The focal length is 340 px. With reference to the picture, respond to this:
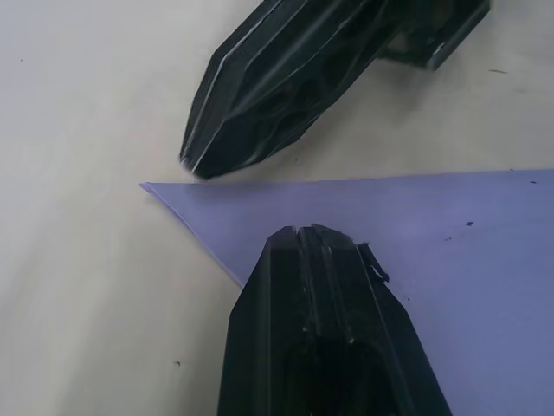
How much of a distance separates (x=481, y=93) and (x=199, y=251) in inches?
4.37

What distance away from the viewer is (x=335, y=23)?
0.078 metres

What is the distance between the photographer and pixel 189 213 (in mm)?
103

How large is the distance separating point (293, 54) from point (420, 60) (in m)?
0.043

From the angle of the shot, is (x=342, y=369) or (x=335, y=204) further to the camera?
(x=335, y=204)

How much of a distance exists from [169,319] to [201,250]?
0.067 ft

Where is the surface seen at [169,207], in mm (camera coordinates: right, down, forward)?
(-33, 0, 105)

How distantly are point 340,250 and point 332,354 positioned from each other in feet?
0.076

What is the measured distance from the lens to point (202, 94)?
0.087 meters

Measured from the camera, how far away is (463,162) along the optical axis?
111 millimetres

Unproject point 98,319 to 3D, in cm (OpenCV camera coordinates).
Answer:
(-4.9, 3.0, 9.2)

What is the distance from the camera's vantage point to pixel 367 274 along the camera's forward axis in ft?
0.225

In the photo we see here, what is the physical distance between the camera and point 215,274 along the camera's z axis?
0.308 feet

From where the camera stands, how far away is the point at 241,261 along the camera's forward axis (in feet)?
0.307

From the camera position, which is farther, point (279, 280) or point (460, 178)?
point (460, 178)

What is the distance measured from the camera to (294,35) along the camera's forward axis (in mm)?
77

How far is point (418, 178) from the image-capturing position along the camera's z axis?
10.9 centimetres

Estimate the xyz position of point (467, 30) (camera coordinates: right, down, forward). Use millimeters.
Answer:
(55, -51, 98)

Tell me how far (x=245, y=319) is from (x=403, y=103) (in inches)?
3.74

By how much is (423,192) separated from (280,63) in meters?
0.060

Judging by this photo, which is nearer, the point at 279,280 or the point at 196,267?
the point at 279,280
